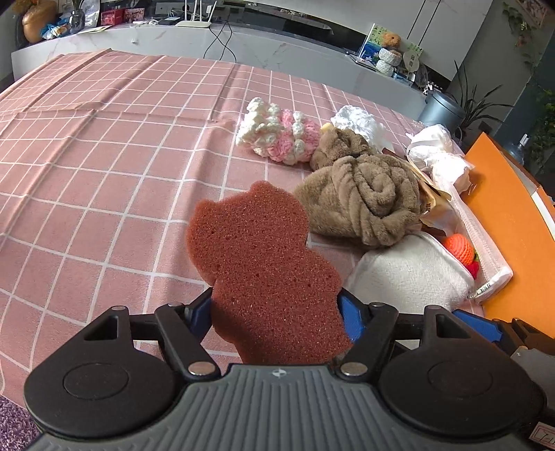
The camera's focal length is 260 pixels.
What distance is there between the point @ column 260, row 256 and the pink checked tablecloth @ column 104, row 156 in centimetres?

Approximately 20.7 centimetres.

How far into the scene is the point @ column 260, row 256, counting from the camera in centimetres?

Approximately 13.4 centimetres.

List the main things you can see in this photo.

A shiny reddish-brown object, a fuzzy brown soft toy, a pink and white fuzzy item, crumpled white material, an orange box, a pink checked cloth, a plant and a black gripper.

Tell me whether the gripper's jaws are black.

Yes, they're black.

ok so the surface at column 410, row 152 and the pink checked tablecloth @ column 104, row 156, which one is further away from the camera in this shot

The surface at column 410, row 152.

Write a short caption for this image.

Robot gripper over a cluttered pink checked tabletop

